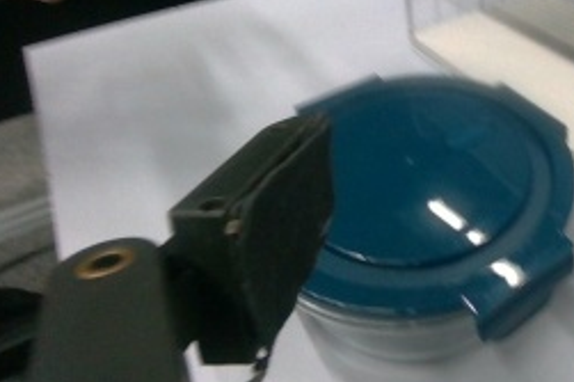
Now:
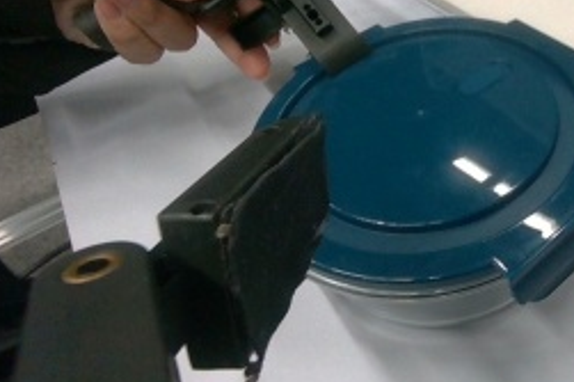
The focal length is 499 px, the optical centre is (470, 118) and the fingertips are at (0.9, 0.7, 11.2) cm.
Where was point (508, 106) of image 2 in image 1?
[488, 161]
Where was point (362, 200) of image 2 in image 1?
[349, 236]
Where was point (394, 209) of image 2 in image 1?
[377, 246]
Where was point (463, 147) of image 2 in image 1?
[443, 195]
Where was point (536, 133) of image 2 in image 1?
[510, 188]
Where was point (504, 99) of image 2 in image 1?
[484, 154]
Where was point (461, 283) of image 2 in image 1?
[431, 317]
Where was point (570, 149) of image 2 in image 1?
[540, 206]
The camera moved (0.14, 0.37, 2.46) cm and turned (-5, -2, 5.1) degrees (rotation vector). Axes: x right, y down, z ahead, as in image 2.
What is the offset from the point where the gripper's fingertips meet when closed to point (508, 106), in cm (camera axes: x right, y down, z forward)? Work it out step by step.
Same point in image 1: (488, 161)
Lens distortion: small
With the camera's turn undone = (488, 161) rotated by (5, 2, -5.1) degrees = (507, 115)
Parallax in y = 115 - 106 = 9 px, too small to triangulate
Estimated depth ≈ 20.0 cm
Right of the camera = (x - centre x) * depth / focal length = (508 - 470) * 20.0 / 499 = 1.5 cm
Down from the camera = (y - centre y) * depth / focal length = (106 - 118) * 20.0 / 499 = -0.5 cm
From the fingertips = (right, down, depth) - fingertips = (1.5, -0.5, 20.0) - (0.9, 0.7, 11.2) = (0.6, -1.2, 8.8) cm
Between the fingers? no
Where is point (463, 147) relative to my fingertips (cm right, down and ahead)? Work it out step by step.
Same point in image 1: (443, 195)
Lens distortion: small
With the camera's turn undone = (443, 195) rotated by (5, 2, -5.1) degrees = (466, 152)
Parallax in y = 152 - 147 = 5 px, too small to triangulate
Estimated depth ≈ 18.6 cm
Right of the camera = (x - centre x) * depth / focal length = (463 - 470) * 18.6 / 499 = -0.3 cm
Down from the camera = (y - centre y) * depth / focal length = (147 - 118) * 18.6 / 499 = 1.1 cm
From the fingertips = (right, down, depth) - fingertips = (-0.3, 1.1, 18.6) - (0.9, 0.7, 11.2) = (-1.2, 0.4, 7.4) cm
Between the fingers? no
